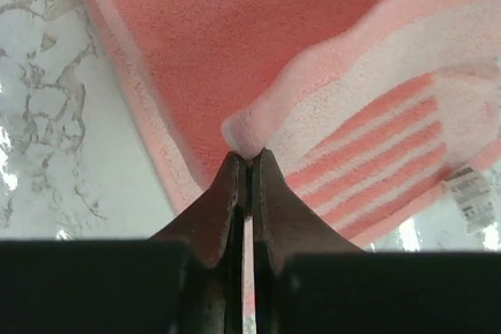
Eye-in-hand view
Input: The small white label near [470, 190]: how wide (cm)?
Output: 2.5 centimeters.
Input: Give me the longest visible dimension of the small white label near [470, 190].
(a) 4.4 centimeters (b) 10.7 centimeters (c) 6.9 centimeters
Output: a
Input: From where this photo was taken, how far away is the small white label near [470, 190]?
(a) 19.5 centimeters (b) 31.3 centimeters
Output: b
